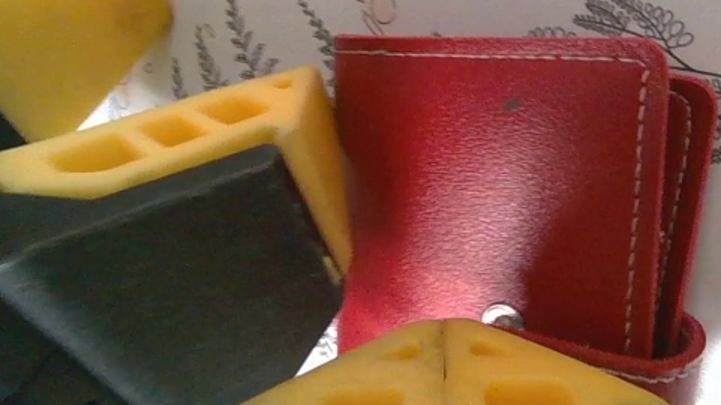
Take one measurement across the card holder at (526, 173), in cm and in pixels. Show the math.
True size: about 6.0 cm
Edge pixels: (352, 207), (699, 209)
Size in pixels = sqrt((699 - 352)^2 + (209 - 207)^2) = 347 px
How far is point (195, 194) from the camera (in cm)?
7.7
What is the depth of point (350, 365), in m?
0.074
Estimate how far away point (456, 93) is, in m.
0.092
